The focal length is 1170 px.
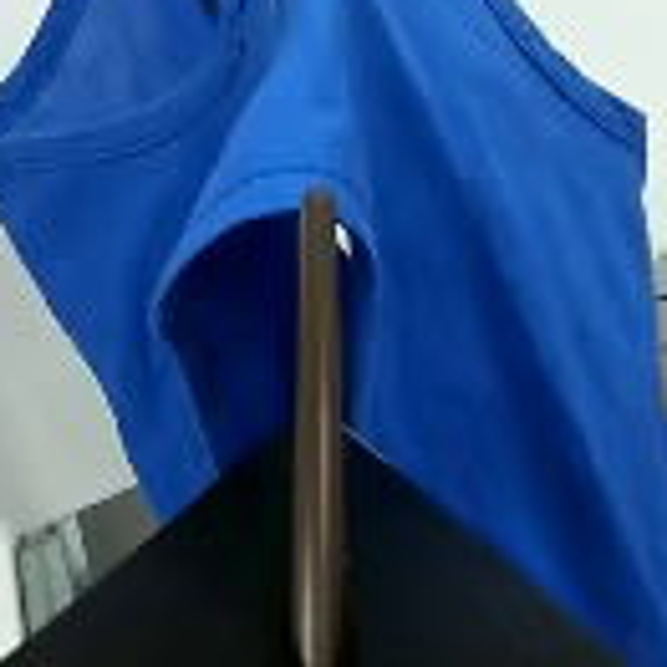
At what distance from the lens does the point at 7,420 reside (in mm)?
1112

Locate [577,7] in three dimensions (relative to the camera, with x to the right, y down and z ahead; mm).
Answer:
(221, -295, 1062)

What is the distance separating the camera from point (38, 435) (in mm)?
1118

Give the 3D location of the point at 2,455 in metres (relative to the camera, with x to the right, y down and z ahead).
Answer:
(-0.320, 0.118, 1.126)

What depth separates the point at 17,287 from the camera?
3.490 ft

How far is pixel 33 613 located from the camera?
3.137ft

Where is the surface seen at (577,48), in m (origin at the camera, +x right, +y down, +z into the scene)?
(0.224, -0.262, 1.077)

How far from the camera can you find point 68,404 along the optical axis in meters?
1.107

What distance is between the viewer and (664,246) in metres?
1.167

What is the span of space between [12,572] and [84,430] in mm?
156

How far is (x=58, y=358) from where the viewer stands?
109.0 cm

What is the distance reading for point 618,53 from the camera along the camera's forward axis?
1.088m

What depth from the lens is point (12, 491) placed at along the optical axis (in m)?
1.140
